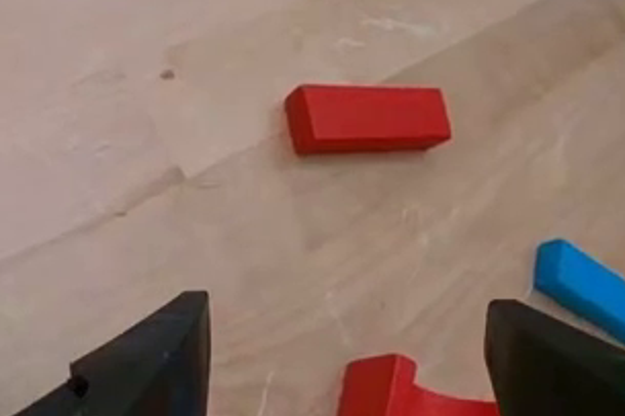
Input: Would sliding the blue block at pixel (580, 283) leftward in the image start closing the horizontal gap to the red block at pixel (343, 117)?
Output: Yes
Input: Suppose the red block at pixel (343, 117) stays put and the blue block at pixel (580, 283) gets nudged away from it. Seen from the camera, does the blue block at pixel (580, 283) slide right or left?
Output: Right
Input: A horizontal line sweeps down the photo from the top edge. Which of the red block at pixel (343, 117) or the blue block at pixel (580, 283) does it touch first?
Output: The red block
